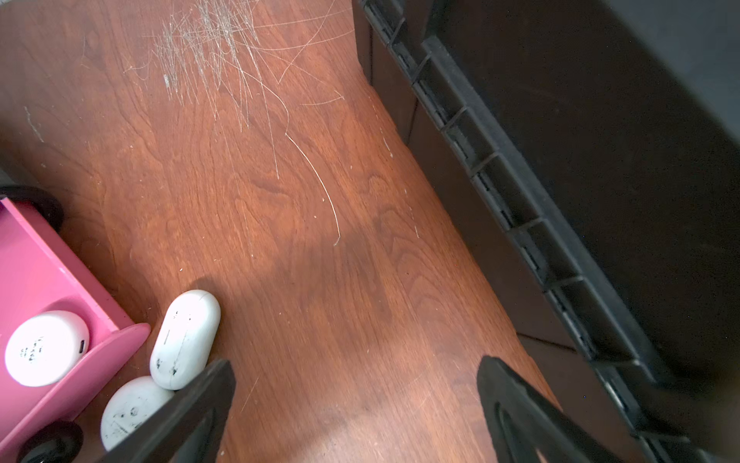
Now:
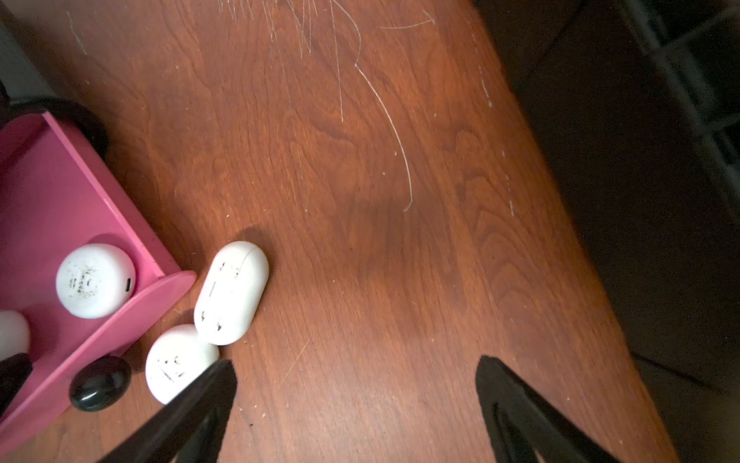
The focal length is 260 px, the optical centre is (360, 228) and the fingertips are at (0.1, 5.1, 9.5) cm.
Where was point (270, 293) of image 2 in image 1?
[223, 333]
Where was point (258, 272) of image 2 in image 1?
[210, 315]
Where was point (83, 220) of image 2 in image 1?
[36, 291]
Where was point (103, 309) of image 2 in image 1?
[55, 374]
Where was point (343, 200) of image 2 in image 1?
[283, 242]
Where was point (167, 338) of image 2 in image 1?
[123, 393]
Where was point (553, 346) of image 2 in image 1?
[462, 338]
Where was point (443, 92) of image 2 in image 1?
[355, 149]
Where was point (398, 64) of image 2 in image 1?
[319, 130]
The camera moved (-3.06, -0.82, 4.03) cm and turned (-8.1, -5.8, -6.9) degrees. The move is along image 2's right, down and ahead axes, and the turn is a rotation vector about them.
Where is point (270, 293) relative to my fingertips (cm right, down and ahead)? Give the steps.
Same point in image 1: (223, 333)
Lens distortion: small
Without the rotation = (223, 333) rotated by (8.1, 5.8, 6.9) degrees = (251, 275)
Shift in x = 251 - 270 = -19 px
Pixels from centre = 251 - 360 = -109 px
Depth = (focal length * move right - pixels from centre * move ahead) / shift = (260 * (-3.06) - (-109) * 4.03) / (-19) = (-795.6 - (-439.27)) / (-19) = -356.33 / (-19) = 18.8 cm
Right of the camera ~ -6.5 cm
Down from the camera ~ 4.4 cm
Offset = (right, down, depth) - fingertips = (-6.5, 4.4, 18.8) - (0.1, 5.1, 9.5) = (-6.6, -0.7, 9.3) cm
Is that point where the fingertips would close? no
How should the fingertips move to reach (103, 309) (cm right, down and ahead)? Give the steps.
Same point in image 1: (55, 374)
Lens distortion: small, but non-square pixels can throw off triangulation
Depth by eye ~ 17.5 cm
Right of the camera ~ -17.3 cm
Down from the camera ~ 5.1 cm
Offset = (right, down, depth) - fingertips = (-17.3, 5.1, 17.5) - (0.1, 5.1, 9.5) = (-17.4, 0.0, 8.0) cm
Is that point where the fingertips would close? no
